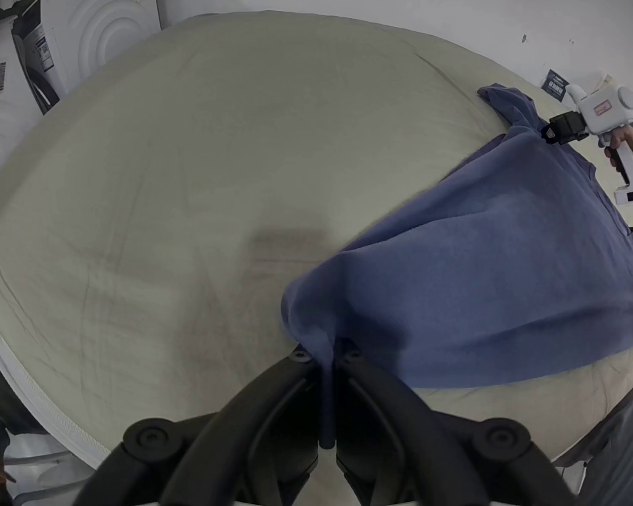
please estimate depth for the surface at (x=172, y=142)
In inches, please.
~7.2 inches
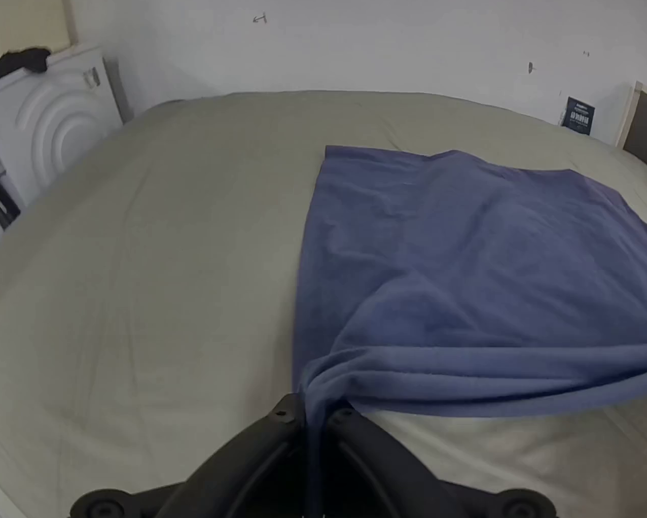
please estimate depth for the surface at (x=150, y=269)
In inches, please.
~10.9 inches
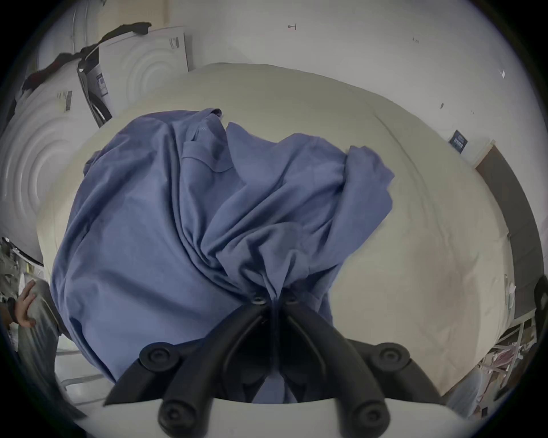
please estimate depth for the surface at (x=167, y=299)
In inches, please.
~4.3 inches
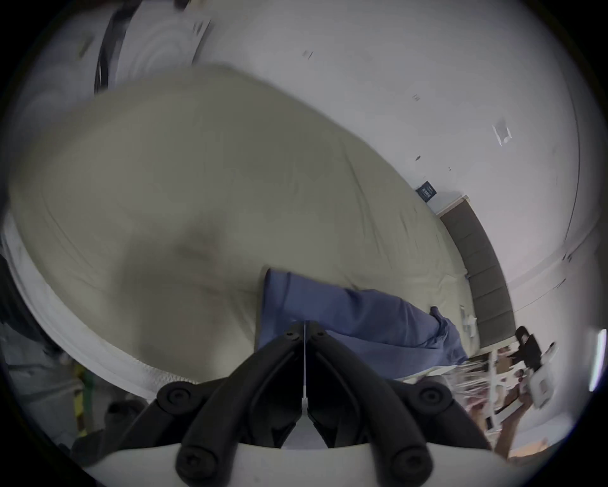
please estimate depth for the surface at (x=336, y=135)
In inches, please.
~19.7 inches
